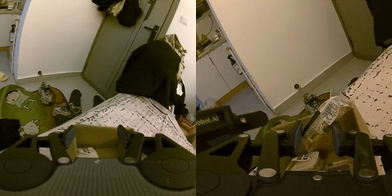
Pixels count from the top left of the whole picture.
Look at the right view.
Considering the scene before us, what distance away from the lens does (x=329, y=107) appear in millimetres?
131

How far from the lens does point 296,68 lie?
1.341m

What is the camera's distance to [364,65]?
1327 mm

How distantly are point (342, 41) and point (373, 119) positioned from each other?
1292mm

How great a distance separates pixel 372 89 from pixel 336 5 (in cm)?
122.6

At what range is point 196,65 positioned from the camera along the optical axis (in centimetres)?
203.8

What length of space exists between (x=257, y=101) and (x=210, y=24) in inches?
65.20

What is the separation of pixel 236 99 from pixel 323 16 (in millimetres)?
1519

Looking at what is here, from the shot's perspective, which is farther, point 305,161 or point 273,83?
point 273,83

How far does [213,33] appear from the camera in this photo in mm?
2371

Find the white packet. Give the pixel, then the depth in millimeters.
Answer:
[306, 157], 274 millimeters

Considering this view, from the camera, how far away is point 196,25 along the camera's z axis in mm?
2235

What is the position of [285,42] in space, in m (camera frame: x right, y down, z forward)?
(-0.076, -0.420, 1.234)

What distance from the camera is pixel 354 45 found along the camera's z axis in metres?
1.421

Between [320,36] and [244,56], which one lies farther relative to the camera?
[320,36]

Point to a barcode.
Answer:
(329, 112)

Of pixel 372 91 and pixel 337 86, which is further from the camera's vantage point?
pixel 337 86

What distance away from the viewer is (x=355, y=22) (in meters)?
1.229

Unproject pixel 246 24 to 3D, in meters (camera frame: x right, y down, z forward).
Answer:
(-0.350, -0.507, 1.084)
